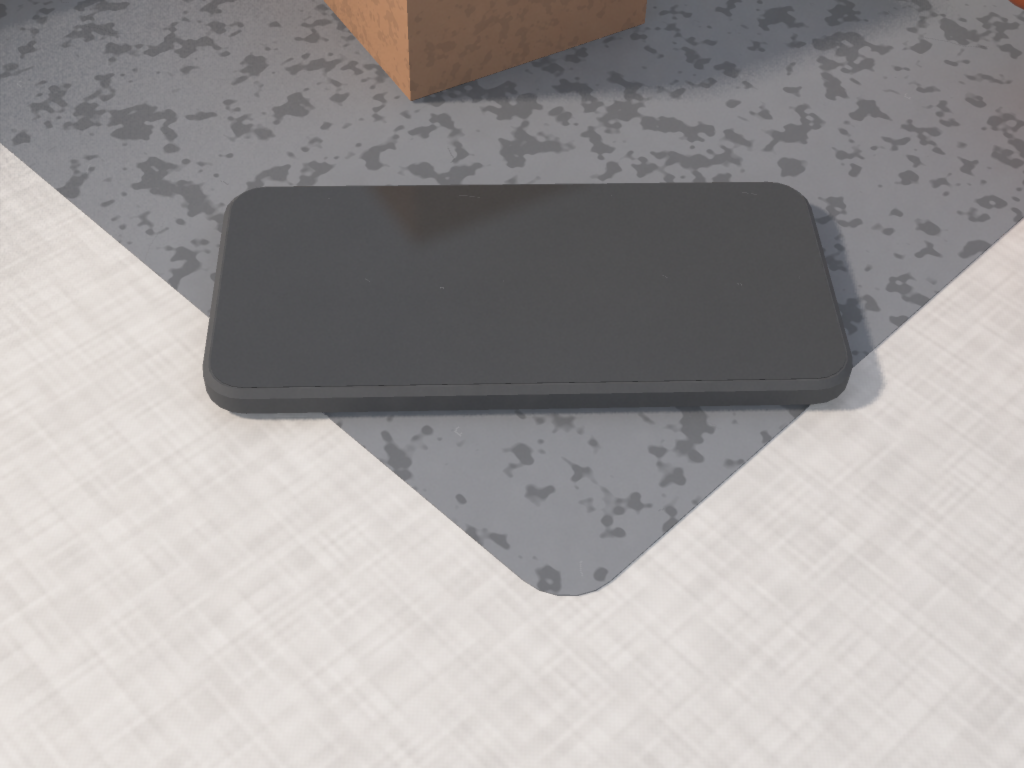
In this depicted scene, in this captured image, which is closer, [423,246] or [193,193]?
[423,246]

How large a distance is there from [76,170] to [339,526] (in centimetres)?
13.9

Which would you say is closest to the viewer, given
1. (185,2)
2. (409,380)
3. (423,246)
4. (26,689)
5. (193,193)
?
(26,689)

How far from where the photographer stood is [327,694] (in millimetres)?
273

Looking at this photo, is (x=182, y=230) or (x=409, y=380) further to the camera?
(x=182, y=230)

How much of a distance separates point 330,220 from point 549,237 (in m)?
0.055

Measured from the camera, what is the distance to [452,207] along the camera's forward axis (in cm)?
35.5

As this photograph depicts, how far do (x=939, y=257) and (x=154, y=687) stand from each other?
218 millimetres

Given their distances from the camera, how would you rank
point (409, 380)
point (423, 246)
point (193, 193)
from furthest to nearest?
point (193, 193) → point (423, 246) → point (409, 380)

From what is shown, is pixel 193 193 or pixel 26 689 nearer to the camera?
pixel 26 689

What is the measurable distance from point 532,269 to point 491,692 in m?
0.110

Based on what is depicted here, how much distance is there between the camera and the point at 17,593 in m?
0.287

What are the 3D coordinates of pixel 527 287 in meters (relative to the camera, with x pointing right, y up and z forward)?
(0.004, 0.023, 0.336)

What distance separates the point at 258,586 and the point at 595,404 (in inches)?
3.37

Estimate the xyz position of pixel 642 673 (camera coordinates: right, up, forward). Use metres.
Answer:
(0.026, -0.057, 0.278)

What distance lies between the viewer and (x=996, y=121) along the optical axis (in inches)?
15.62

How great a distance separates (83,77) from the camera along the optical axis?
0.401 m

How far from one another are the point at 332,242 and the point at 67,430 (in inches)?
3.05

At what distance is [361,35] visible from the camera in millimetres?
410

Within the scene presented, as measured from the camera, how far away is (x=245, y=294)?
0.333 meters

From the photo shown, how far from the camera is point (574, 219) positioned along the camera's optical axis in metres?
0.353

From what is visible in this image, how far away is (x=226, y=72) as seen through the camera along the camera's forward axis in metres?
0.404

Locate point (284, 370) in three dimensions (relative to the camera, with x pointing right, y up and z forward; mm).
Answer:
(-51, 3, 317)
